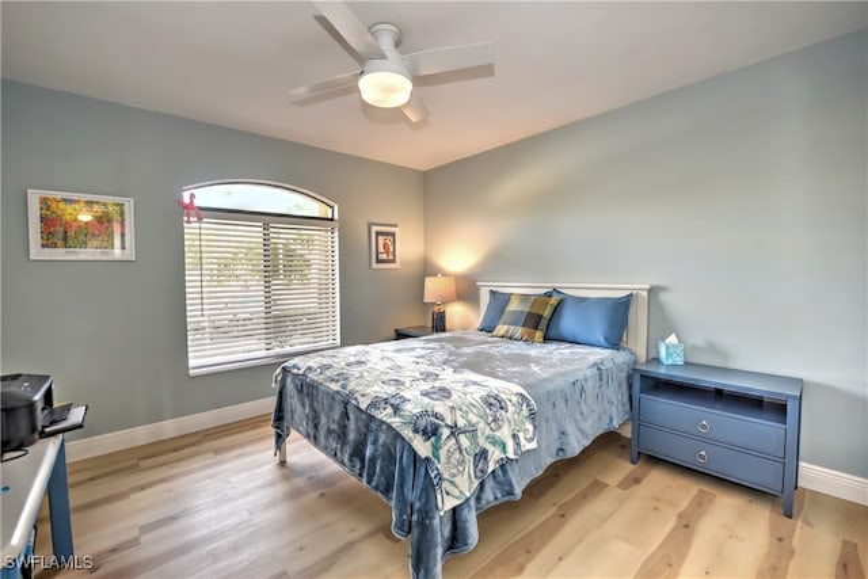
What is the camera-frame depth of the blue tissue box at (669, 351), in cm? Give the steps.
Edges: (658, 353), (684, 353)
Physical size parallel to the image plane ≈ 17.9 cm
Apparent size = 684 - 658 = 26 px
Focal length ≈ 390 px
Depth = focal length * physical size / apparent size = 390 * 17.9 / 26 = 268.5 cm
